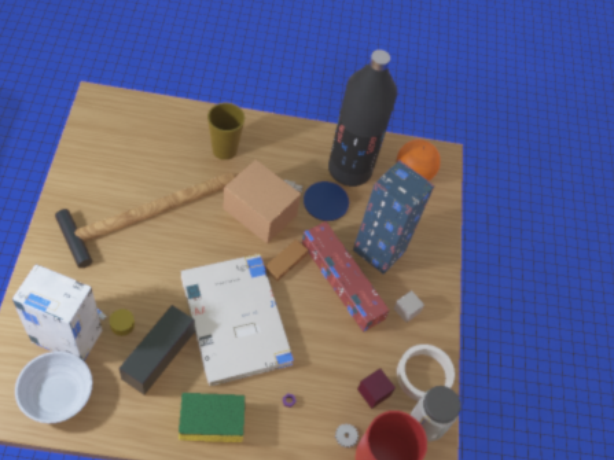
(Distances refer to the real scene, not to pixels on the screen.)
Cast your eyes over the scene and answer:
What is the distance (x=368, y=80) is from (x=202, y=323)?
18.97 inches

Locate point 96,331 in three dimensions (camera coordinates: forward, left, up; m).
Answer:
(1.309, 0.336, -0.162)

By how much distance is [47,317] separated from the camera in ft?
3.882

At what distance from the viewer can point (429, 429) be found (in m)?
1.251

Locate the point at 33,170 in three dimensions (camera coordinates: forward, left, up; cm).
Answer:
(243.8, 81.8, 17.7)

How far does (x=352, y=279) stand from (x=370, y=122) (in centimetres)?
26.8

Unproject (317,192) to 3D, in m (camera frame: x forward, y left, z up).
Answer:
(1.515, -0.021, 0.069)

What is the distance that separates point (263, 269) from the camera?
140.1cm

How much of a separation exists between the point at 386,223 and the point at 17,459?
1.228m

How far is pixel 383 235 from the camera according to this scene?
1.359 m

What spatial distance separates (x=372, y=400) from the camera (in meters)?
1.294

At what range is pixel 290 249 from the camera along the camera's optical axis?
1432 millimetres

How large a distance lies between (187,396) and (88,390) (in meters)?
0.151

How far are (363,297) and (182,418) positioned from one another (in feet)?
1.176

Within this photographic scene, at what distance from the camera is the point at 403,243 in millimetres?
1401

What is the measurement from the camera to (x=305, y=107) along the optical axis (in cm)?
267.9

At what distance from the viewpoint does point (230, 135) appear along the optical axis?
4.770 feet
